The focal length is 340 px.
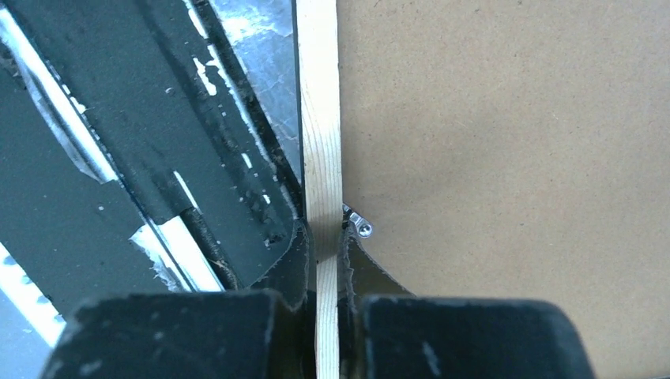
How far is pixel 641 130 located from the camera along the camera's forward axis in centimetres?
17.3

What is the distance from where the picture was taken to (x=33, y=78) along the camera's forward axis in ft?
0.423

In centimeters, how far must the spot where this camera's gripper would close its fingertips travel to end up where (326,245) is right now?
3.7

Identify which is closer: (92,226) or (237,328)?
(237,328)

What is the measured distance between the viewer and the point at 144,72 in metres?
0.136

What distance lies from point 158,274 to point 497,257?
166 millimetres

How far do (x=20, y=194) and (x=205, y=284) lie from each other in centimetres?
8.2

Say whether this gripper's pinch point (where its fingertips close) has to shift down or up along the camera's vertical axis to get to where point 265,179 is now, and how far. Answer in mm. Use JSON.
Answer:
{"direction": "up", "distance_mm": 22}

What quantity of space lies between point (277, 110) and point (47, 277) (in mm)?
123

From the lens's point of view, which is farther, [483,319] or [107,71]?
[107,71]

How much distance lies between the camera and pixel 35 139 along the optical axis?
0.133m

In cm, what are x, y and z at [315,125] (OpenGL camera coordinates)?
(-0.7, 2.5, -13.1)

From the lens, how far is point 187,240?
154mm

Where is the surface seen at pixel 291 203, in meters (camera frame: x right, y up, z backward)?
(-0.019, -0.006, -0.159)

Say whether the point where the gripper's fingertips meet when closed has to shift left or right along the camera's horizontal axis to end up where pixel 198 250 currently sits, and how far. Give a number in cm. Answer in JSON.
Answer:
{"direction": "left", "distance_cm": 6.0}

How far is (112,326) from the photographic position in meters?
0.032

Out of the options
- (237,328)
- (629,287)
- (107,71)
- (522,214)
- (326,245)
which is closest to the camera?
(237,328)

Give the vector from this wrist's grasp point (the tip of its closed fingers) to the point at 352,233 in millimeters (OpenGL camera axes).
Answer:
(9, 1, 23)

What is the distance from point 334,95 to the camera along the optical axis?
13.0cm

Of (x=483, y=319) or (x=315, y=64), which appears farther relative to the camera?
(x=315, y=64)

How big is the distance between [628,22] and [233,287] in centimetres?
22.3

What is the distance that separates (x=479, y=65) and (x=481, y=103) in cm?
1.7

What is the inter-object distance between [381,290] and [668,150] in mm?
198

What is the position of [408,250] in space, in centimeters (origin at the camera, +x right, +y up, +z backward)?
(3.7, -3.0, -16.8)

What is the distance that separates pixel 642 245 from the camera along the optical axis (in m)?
0.190

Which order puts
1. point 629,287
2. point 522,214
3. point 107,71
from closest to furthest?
point 107,71
point 522,214
point 629,287

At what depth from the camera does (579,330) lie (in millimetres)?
198
